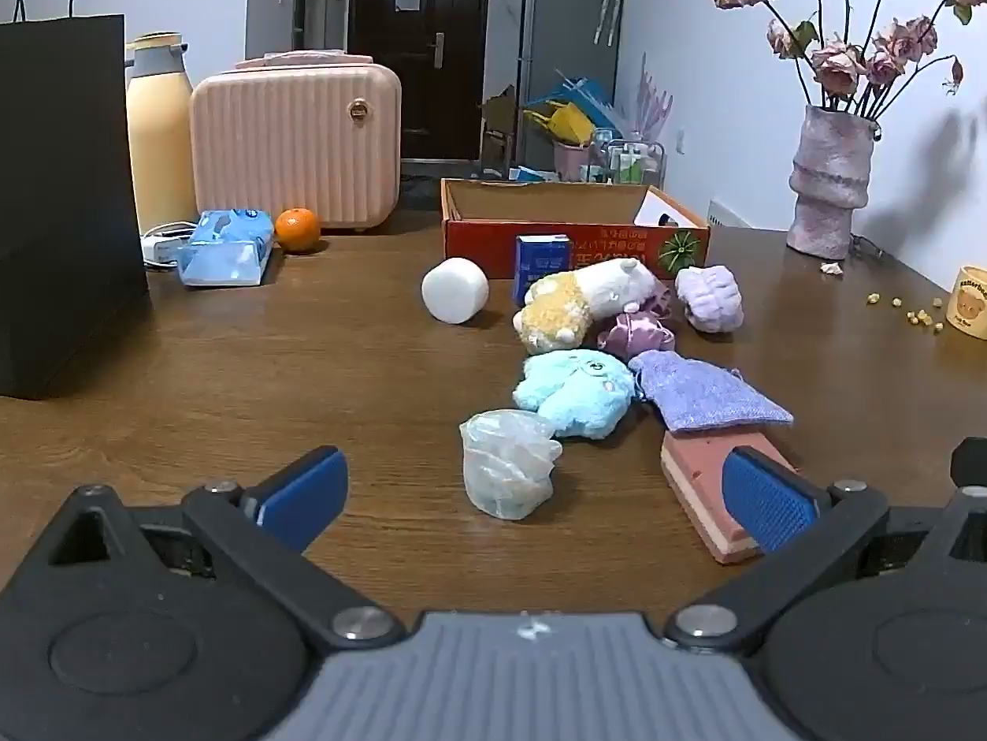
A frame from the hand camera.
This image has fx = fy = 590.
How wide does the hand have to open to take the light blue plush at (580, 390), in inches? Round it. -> around 3 inches
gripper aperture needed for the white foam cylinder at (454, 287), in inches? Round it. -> around 3 inches
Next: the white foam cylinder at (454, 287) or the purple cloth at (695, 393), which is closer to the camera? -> the purple cloth
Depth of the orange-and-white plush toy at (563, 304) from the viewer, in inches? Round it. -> around 20 inches
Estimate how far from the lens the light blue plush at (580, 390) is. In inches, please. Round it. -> around 17 inches
